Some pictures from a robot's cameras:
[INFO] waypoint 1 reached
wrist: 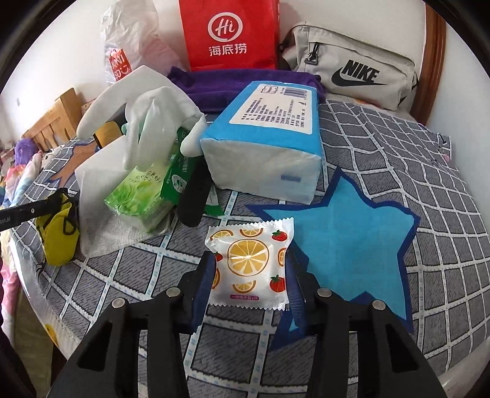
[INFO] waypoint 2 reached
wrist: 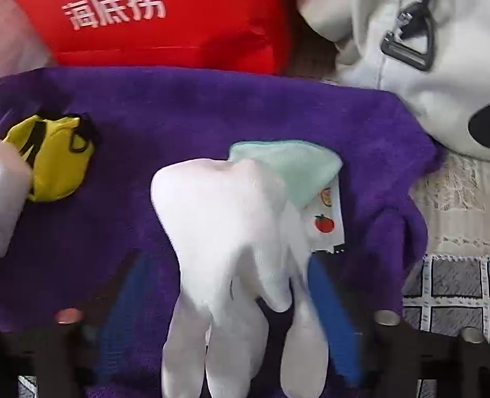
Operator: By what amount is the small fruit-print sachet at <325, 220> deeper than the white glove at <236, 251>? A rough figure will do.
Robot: The small fruit-print sachet at <325, 220> is 3 inches farther back.
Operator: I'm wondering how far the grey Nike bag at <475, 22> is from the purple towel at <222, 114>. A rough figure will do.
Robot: Estimated: 7 inches.
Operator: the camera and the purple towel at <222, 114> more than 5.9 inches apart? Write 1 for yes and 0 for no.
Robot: 1
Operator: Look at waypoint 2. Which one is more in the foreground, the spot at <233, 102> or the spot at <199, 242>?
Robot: That's the spot at <199, 242>.
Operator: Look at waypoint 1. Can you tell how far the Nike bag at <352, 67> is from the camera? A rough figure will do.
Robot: Roughly 11 inches.
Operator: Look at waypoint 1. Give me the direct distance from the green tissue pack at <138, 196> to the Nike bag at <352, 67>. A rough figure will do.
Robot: 18 inches or so.
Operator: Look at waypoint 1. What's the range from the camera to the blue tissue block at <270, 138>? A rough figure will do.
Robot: Around 5 inches.
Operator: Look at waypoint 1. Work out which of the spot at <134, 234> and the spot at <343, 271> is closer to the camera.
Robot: The spot at <343, 271> is in front.
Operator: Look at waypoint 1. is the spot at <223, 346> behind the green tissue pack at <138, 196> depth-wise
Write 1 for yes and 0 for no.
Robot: 0
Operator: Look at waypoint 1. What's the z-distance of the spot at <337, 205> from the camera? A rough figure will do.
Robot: It's 6 inches away.
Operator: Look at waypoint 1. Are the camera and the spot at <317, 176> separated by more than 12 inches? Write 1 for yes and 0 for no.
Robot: 0
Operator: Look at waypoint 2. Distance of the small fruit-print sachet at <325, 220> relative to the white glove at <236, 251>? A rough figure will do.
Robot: Close to 3 inches.
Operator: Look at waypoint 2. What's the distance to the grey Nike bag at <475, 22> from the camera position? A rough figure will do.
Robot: Roughly 4 inches.
